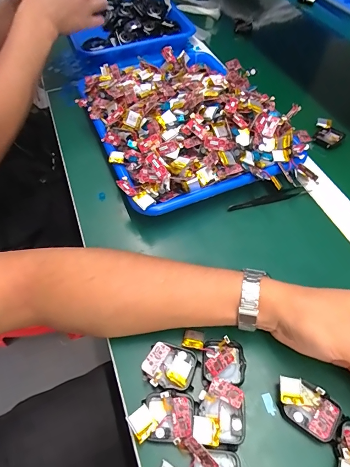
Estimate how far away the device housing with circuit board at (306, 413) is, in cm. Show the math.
Edge pixels: (279, 384), (338, 427)
True size parallel to the image plane ≈ 6.2 cm
Size in pixels = √((338 − 279)² + (427 − 384)²) = 73 px
Focal length ≈ 330 px
Distance from the camera = focal length × true size / size in pixels = 330 × 6.2 / 73 = 28.0 cm
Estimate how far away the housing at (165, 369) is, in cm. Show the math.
Edge pixels: (142, 362), (193, 376)
True size parallel to the image plane ≈ 4.9 cm
Size in pixels = √((193 − 142)² + (376 − 362)²) = 53 px
Distance from the camera = focal length × true size / size in pixels = 330 × 4.9 / 53 = 30.5 cm
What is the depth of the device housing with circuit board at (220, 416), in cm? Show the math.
Edge pixels: (216, 378), (216, 447)
True size parallel to the image plane ≈ 5.8 cm
Size in pixels = 447 − 378 = 69 px
Distance from the camera = focal length × true size / size in pixels = 330 × 5.8 / 69 = 27.7 cm
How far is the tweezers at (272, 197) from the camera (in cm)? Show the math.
Edge pixels: (228, 207), (306, 190)
True size parallel to the image plane ≈ 10.6 cm
Size in pixels = √((306 − 228)² + (207 − 190)²) = 80 px
Distance from the camera = focal length × true size / size in pixels = 330 × 10.6 / 80 = 43.7 cm
